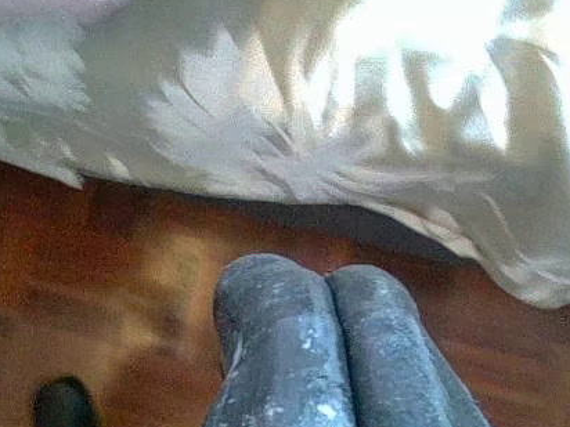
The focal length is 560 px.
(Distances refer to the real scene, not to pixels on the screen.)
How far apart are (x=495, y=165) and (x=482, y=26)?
72 millimetres

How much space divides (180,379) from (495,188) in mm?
492

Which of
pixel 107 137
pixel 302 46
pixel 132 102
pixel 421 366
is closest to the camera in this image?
pixel 421 366

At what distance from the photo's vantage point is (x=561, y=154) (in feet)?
0.908

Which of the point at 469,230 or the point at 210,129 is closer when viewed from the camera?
the point at 210,129

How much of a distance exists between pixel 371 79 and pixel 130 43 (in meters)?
0.123

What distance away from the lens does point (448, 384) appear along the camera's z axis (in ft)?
0.211

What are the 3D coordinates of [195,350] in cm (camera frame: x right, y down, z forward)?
(-11.2, 17.0, 67.9)

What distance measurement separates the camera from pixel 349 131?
285 mm

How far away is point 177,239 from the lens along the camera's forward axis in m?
0.695

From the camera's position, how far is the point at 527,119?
0.268 m

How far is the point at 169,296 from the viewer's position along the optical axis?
68.8 centimetres

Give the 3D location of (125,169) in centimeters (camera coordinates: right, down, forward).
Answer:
(-12.2, -3.3, 42.7)

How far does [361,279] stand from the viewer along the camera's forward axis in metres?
0.084

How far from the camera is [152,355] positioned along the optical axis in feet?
2.228

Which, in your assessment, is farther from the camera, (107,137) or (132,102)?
(107,137)

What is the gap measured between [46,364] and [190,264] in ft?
0.708

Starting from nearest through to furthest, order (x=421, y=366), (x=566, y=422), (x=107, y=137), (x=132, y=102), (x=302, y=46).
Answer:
1. (x=421, y=366)
2. (x=302, y=46)
3. (x=132, y=102)
4. (x=107, y=137)
5. (x=566, y=422)

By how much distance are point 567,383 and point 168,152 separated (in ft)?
1.889

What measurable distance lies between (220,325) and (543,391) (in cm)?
69.2

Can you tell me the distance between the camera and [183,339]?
26.81 inches

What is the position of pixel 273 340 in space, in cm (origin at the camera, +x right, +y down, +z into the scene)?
(-0.2, 1.5, 6.5)

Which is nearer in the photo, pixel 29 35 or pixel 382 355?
pixel 382 355
